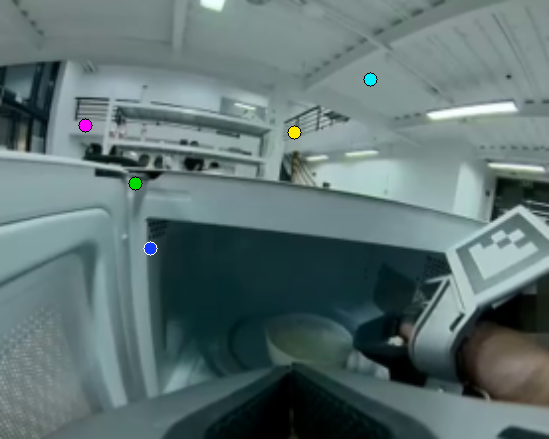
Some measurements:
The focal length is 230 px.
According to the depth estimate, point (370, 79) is 3.05 meters from the camera.
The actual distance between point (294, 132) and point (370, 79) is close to 2.27 meters.
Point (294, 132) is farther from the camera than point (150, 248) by 4.95 meters.
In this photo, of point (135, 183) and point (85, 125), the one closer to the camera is point (135, 183).
